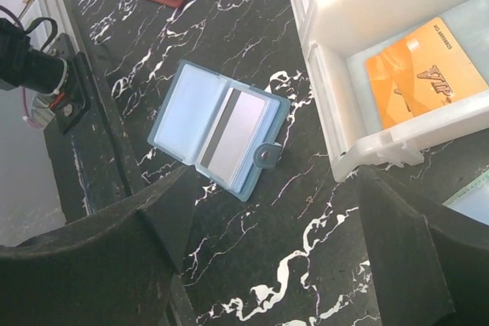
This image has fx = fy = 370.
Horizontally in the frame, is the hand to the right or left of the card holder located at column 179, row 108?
right
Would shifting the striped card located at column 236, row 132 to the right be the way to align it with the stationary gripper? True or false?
true
